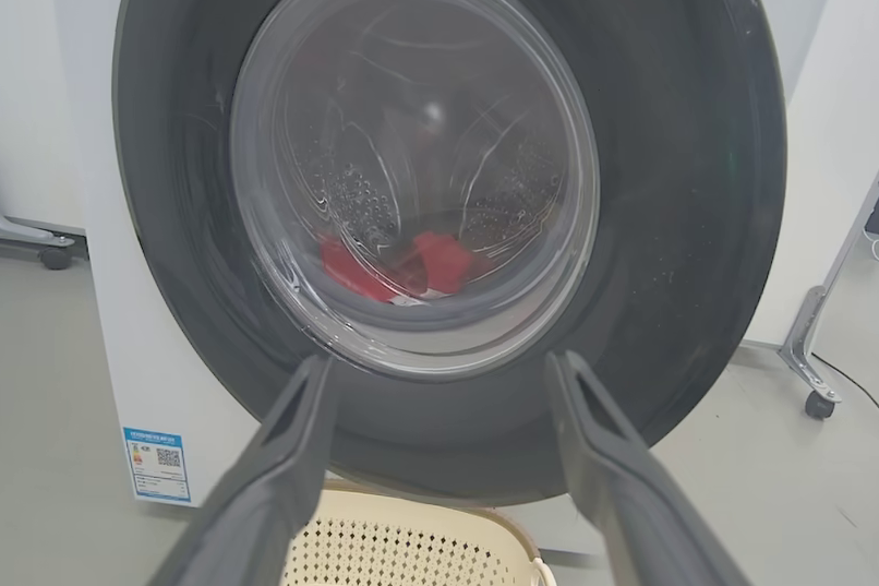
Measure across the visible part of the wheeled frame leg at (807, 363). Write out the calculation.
Physical size ≈ 23.6 cm
Edge pixels: (801, 305), (814, 417)
Size in the image = sqrt((814 - 801)^2 + (417 - 305)^2) = 113 px
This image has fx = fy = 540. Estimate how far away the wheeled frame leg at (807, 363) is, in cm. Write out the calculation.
Distance from the camera = focal length * physical size / size in the image = 540 * 23.6 / 113 = 112.8 cm
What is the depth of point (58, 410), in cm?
67.0
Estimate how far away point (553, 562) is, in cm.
67.4
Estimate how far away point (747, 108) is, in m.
0.26
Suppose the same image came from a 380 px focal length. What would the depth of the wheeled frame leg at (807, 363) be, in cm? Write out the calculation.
Distance from the camera = focal length * physical size / size in the image = 380 * 23.6 / 113 = 79.4 cm
